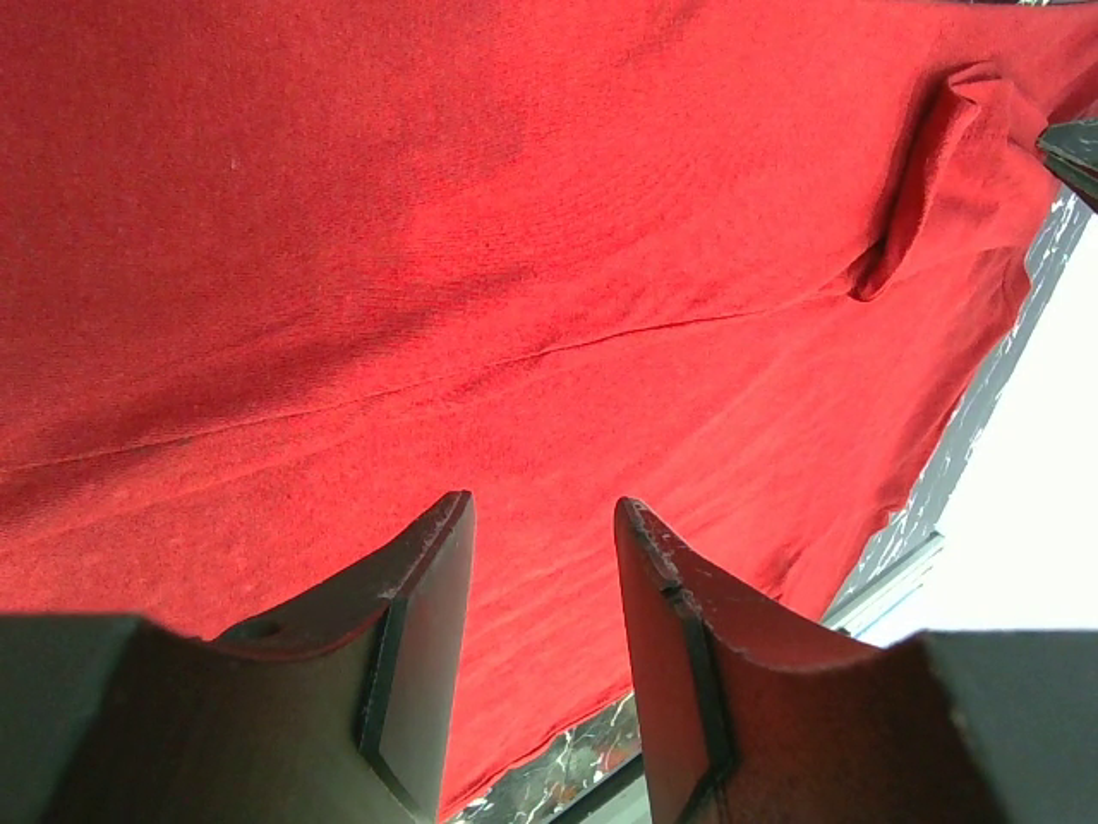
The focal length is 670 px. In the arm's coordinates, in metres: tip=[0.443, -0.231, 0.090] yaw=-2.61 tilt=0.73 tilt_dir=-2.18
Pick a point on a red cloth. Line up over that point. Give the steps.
Red cloth: pixel (349, 261)
Going straight down, the gripper lands at: (400, 385)
Offset right in the picture ≈ -0.009 m
Offset up in the picture ≈ 0.038 m
Picture right, in the arm's axes = (cos(yaw), sin(yaw)) = (cos(-2.61), sin(-2.61)) = (-0.862, -0.507)
Picture up, in the arm's axes = (-sin(yaw), cos(yaw)) = (0.507, -0.862)
Move = offset right × picture right + offset up × picture up = -0.009 × (-0.862, -0.507) + 0.038 × (0.507, -0.862) = (0.027, -0.028) m
New position = tip + move = (0.443, -0.231) + (0.027, -0.028) = (0.470, -0.259) m
Length of the move = √(0.027² + (-0.028)²) = 0.039 m
Lined up to begin with (within 0.02 m)? 0.039 ≥ 0.02, so no
